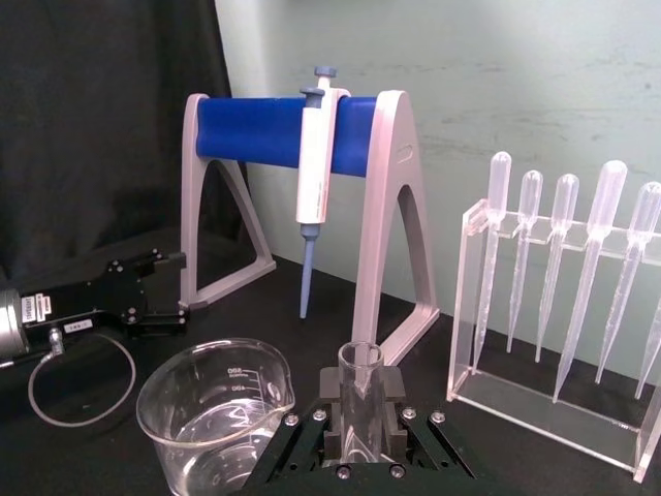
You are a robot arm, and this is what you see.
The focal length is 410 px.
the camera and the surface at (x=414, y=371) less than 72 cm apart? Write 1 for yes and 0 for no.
1
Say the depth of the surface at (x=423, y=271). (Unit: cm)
around 46.1 cm
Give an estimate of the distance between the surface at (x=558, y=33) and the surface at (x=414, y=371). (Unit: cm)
around 52.0 cm
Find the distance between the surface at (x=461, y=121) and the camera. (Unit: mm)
around 712 mm
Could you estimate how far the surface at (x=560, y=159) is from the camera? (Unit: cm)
around 63.4 cm
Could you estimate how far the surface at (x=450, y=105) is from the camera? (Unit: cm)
around 71.4 cm
